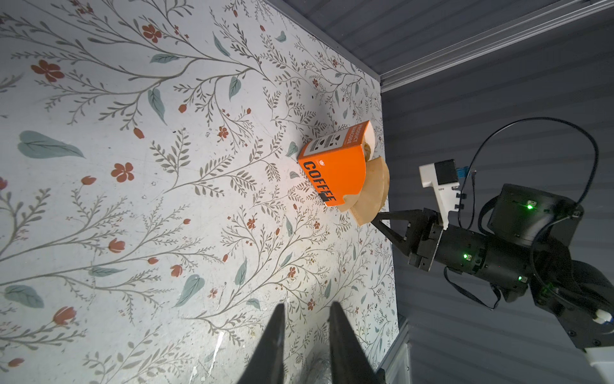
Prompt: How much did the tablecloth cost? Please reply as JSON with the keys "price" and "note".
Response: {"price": null, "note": "The photo doesn't show what the tablecloth cost, so I can't tell."}

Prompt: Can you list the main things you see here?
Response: I can see an orange box marked COFFEE, brown paper filters, a table surface with a floral pattern, a black robot arm with a gripper and cables, and dark gripper fingers at the bottom edge.

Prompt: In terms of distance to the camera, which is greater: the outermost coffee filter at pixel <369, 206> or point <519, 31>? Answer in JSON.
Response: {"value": "point <519, 31>"}

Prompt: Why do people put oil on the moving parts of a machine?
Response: Oil reduces friction between the parts, so they move smoothly and wear out more slowly.

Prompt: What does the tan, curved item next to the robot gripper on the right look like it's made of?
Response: It looks like it's made of thin brown paper.

